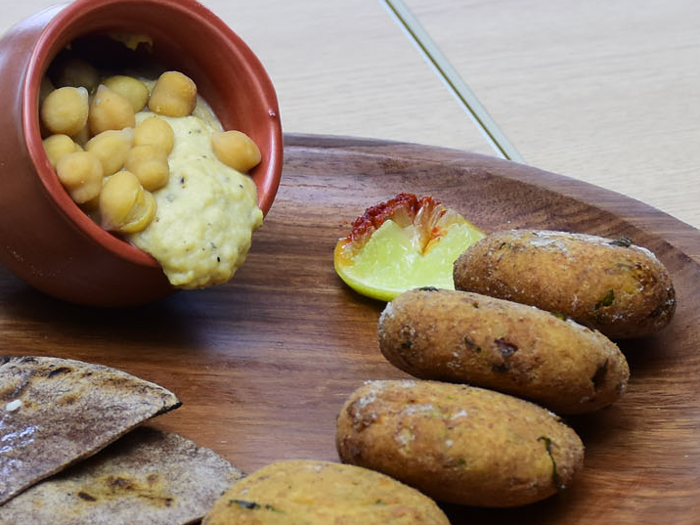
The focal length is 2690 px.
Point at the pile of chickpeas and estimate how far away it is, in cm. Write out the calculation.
Location: (121, 139)
Edges: (40, 116), (246, 172)
Size in the image = √((246 − 40)² + (172 − 116)²) = 213 px
Real size ≈ 5.5 cm
Distance from the camera = focal length × real size ÷ size in the image = 2690 × 5.5 ÷ 213 = 69.5 cm
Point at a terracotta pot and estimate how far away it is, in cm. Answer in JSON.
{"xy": [24, 169], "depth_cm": 66.8}
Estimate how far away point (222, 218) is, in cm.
69.4
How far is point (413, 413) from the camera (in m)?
0.593
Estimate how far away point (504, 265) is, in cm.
65.7
